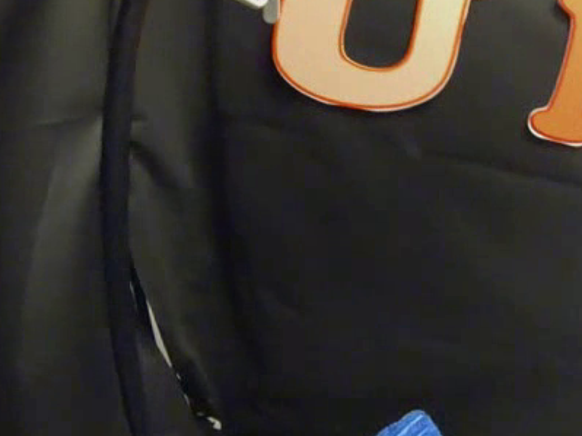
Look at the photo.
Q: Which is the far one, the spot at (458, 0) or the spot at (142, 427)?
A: I think the spot at (458, 0).
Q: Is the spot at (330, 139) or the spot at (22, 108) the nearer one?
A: It looks like the spot at (22, 108) is nearer.
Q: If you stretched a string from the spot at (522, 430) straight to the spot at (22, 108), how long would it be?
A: It's about 1.127 meters.
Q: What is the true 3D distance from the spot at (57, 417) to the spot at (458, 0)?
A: Somewhere around 0.932 meters.
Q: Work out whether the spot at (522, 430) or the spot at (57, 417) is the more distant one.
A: the spot at (522, 430)
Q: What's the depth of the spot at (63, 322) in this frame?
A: 0.633 meters.
